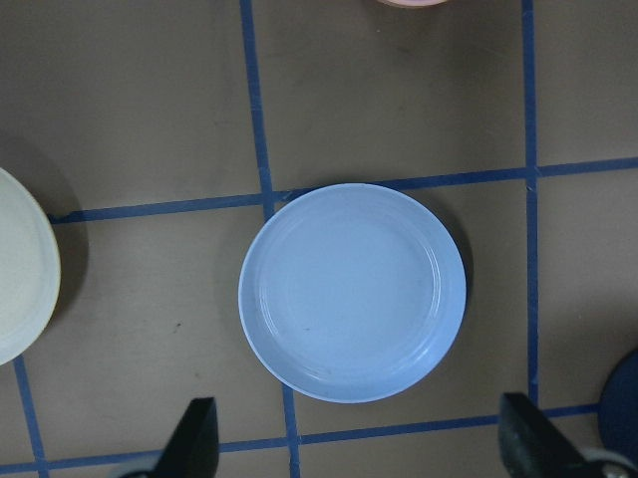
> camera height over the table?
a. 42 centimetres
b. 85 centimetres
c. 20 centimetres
a
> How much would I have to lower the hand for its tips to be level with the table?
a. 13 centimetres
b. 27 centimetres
b
